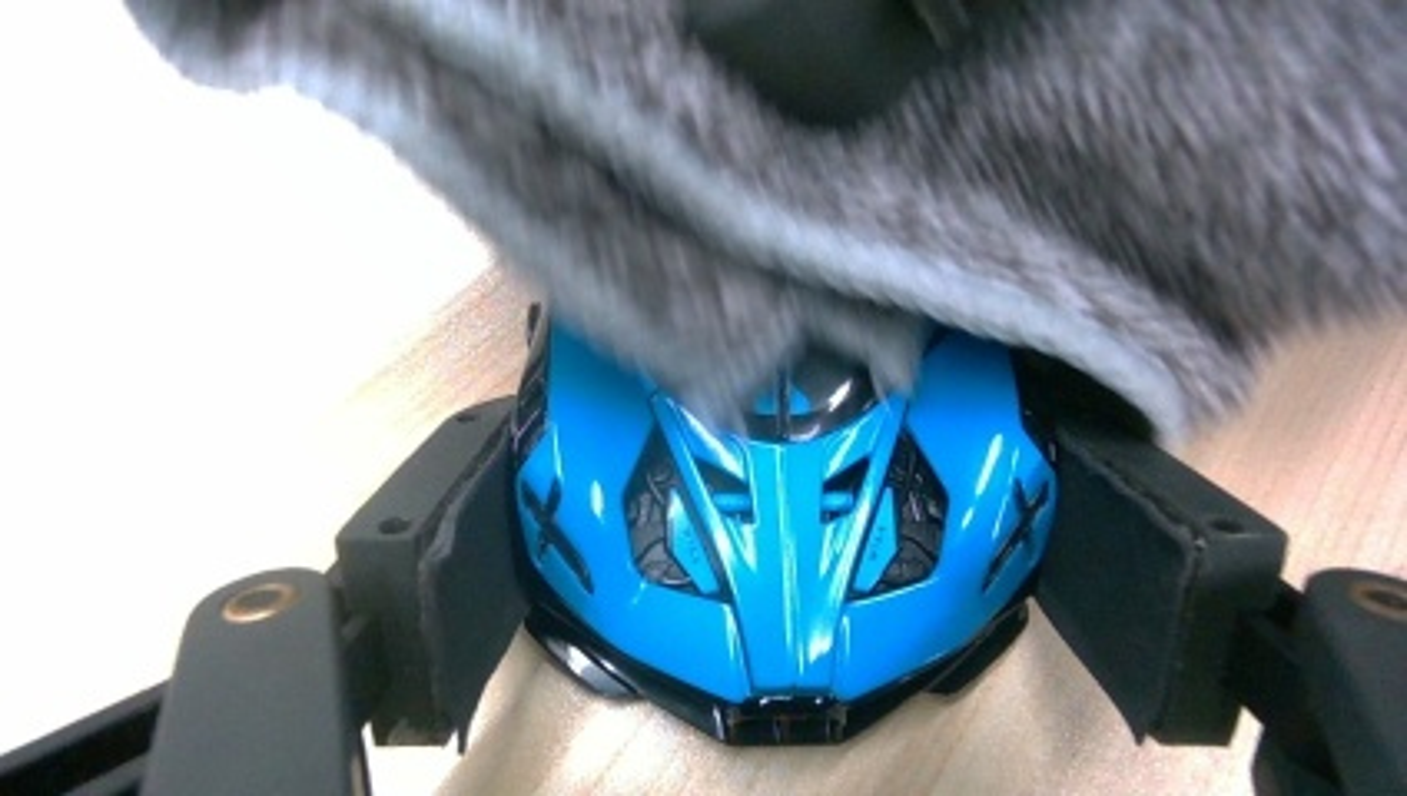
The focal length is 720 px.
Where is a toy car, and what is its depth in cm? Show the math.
Location: (778, 565)
Endpoints: (522, 524), (1042, 545)
Size in pixels = √((1042 - 522)² + (545 - 524)²) = 520 px
Actual size ≈ 5.8 cm
Distance from the camera = focal length × actual size / size in pixels = 720 × 5.8 / 520 = 8.0 cm
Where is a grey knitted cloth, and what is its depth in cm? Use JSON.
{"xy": [1116, 200], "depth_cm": 7.2}
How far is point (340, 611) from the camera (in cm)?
6.1
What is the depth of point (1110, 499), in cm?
7.1
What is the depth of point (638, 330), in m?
0.070
